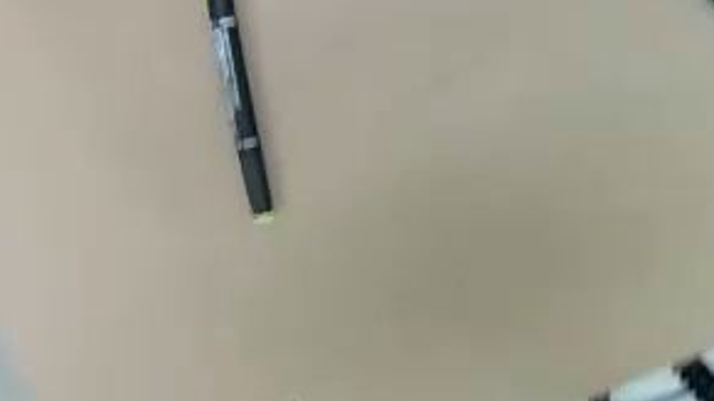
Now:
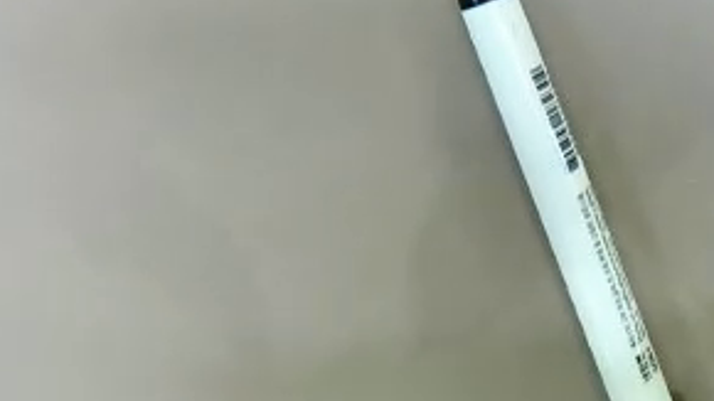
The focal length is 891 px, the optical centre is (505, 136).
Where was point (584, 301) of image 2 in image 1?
out of view
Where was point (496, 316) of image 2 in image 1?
out of view
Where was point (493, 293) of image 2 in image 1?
out of view
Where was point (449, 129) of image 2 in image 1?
out of view
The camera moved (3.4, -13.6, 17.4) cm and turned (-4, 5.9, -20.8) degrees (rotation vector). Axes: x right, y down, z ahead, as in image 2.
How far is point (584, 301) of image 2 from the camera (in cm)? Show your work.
Match in image 1: out of view, so can't triangulate
Estimated depth ~ 16.6 cm
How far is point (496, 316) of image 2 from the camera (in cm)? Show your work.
Match in image 1: out of view, so can't triangulate
Estimated depth ~ 17.1 cm
